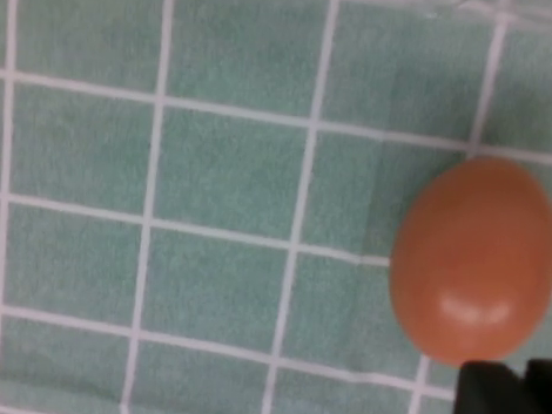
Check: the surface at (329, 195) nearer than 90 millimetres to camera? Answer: No.
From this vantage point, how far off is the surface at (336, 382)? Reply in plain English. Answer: The surface at (336, 382) has a depth from the camera of 239 millimetres.
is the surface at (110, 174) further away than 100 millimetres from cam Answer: Yes.
